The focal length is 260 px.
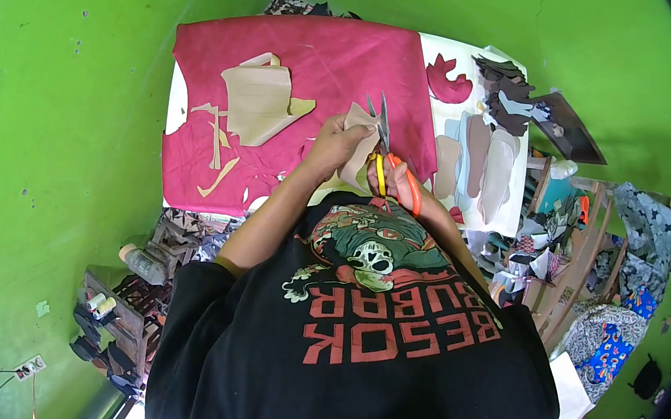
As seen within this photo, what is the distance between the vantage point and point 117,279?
3.623ft

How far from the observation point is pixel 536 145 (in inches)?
55.28

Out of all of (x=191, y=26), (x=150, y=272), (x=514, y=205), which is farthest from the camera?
(x=150, y=272)

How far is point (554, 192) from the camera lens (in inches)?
33.16

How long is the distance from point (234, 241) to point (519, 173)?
0.856 metres

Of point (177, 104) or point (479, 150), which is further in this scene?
point (479, 150)

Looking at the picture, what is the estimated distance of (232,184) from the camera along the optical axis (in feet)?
2.267

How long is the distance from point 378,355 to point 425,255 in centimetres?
14.7

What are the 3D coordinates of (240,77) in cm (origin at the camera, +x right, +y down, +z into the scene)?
(-26.2, -36.9, 62.1)

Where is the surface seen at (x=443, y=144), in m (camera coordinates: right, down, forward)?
(0.317, -0.183, 0.690)

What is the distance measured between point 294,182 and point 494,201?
2.159ft

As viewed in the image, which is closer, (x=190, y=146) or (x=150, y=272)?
(x=190, y=146)

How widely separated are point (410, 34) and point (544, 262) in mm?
1041

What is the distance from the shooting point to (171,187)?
671 millimetres

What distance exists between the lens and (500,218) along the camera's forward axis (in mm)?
731

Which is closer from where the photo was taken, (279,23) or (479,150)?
(279,23)

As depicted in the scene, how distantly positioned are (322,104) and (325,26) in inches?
9.95

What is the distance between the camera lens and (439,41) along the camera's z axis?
2.076 ft

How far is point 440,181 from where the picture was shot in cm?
70.9

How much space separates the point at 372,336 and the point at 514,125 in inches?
31.40

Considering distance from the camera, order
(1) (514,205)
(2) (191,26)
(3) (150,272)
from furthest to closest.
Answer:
(3) (150,272)
(1) (514,205)
(2) (191,26)

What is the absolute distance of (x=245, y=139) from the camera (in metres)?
0.660

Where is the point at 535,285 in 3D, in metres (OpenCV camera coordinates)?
(0.879, 0.345, 0.847)
